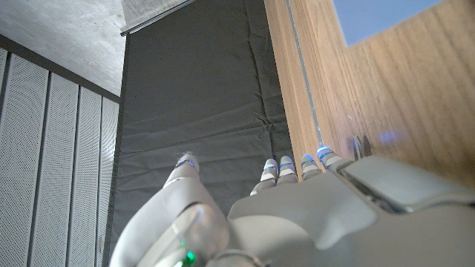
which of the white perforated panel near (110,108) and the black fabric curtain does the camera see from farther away The white perforated panel, it's more distant.
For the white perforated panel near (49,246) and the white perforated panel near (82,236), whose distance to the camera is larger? The white perforated panel near (82,236), by depth.
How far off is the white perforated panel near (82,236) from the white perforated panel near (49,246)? Approximately 0.200 meters.
